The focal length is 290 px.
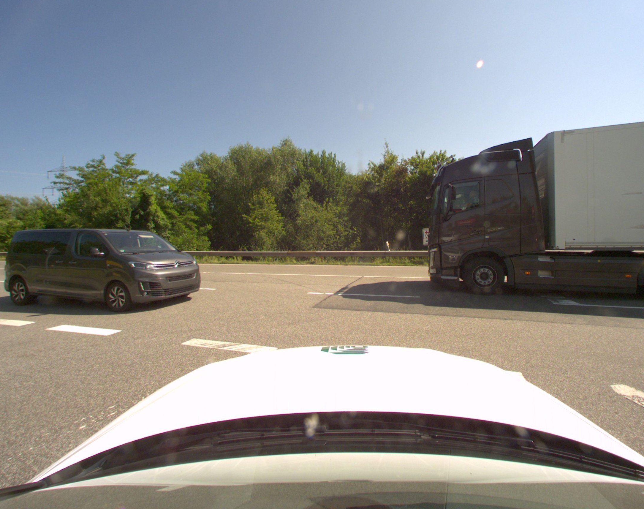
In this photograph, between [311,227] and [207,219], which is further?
[207,219]

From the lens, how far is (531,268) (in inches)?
268

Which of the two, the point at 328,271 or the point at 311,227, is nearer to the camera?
the point at 328,271

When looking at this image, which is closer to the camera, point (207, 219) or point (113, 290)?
point (113, 290)

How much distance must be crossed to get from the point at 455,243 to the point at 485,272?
105cm

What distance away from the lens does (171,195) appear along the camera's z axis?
33.1 m

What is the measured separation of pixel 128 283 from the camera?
22.6 feet

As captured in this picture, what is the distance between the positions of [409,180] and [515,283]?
11.9 metres

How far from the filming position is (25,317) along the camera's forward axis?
21.3ft

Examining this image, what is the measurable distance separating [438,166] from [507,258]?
10.5ft

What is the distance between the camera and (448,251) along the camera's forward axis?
24.5ft

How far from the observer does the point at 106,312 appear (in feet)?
21.8

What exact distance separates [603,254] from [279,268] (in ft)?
40.0

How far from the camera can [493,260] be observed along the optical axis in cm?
710

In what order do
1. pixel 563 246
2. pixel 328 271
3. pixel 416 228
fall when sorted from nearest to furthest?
pixel 563 246 → pixel 328 271 → pixel 416 228

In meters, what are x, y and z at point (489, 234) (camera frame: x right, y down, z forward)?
(4.32, -0.50, 7.08)

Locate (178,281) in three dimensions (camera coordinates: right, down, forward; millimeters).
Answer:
(-3900, 729, 8270)

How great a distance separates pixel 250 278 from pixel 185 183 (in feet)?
81.8

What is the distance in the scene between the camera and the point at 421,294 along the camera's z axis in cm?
741

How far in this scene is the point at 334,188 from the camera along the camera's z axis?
110ft

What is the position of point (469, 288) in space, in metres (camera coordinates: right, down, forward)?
(3.98, 0.89, 7.55)

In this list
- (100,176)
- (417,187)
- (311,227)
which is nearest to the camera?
(417,187)

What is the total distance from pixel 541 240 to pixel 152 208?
2885 cm
